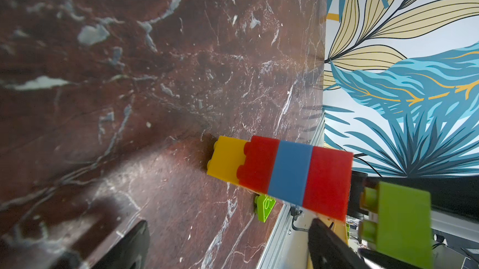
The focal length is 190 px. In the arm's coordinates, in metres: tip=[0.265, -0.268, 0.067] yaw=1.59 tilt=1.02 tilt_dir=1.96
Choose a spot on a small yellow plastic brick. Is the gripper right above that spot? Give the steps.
Small yellow plastic brick: pixel (228, 157)
Where the gripper would land: (164, 196)
Error right in the image ≈ 0.037 m
Error up in the image ≈ 0.018 m
Image right, in the arm's axes = (cos(yaw), sin(yaw)) = (cos(1.59), sin(1.59)) = (-0.019, 1.000)
Image up, in the arm's axes = (-sin(yaw), cos(yaw)) = (-1.000, -0.019)
Move = error right × image right + error up × image up = 0.037 × (-0.019, 1.000) + 0.018 × (-1.000, -0.019) = (-0.019, 0.037) m
Goal = tip + move = (0.265, -0.268) + (-0.019, 0.037) = (0.246, -0.231) m
Length of the move = √((-0.019)² + 0.037²) = 0.042 m
Lined up (within 0.02 m)? 0.042 ≥ 0.02, so no
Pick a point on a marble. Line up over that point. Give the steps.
Marble: pixel (129, 58)
Where the gripper would land: (164, 196)
Error right in the image ≈ -0.016 m
Error up in the image ≈ 0.079 m
Image right, in the arm's axes = (cos(yaw), sin(yaw)) = (cos(1.59), sin(1.59)) = (-0.019, 1.000)
Image up, in the arm's axes = (-sin(yaw), cos(yaw)) = (-1.000, -0.019)
Move = error right × image right + error up × image up = -0.016 × (-0.019, 1.000) + 0.079 × (-1.000, -0.019) = (-0.079, -0.018) m
Goal = tip + move = (0.265, -0.268) + (-0.079, -0.018) = (0.186, -0.286) m
Length of the move = √((-0.079)² + (-0.018)²) = 0.081 m
Lined up to begin with (within 0.02 m)? 0.081 ≥ 0.02, so no
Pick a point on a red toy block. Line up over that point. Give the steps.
Red toy block: pixel (326, 197)
Where the gripper would land: (164, 196)
Error right in the image ≈ 0.025 m
Error up in the image ≈ 0.016 m
Image right, in the arm's axes = (cos(yaw), sin(yaw)) = (cos(1.59), sin(1.59)) = (-0.019, 1.000)
Image up, in the arm's axes = (-sin(yaw), cos(yaw)) = (-1.000, -0.019)
Move = error right × image right + error up × image up = 0.025 × (-0.019, 1.000) + 0.016 × (-1.000, -0.019) = (-0.016, 0.025) m
Goal = tip + move = (0.265, -0.268) + (-0.016, 0.025) = (0.249, -0.243) m
Length of the move = √((-0.016)² + 0.025²) = 0.030 m
Lined up to begin with (within 0.02 m)? 0.030 ≥ 0.02, so no
